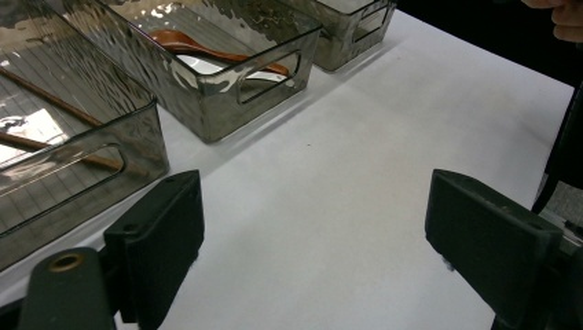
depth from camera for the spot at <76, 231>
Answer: 8.3 inches
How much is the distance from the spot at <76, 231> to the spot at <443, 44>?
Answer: 21.5 inches
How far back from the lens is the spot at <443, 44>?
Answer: 19.2 inches
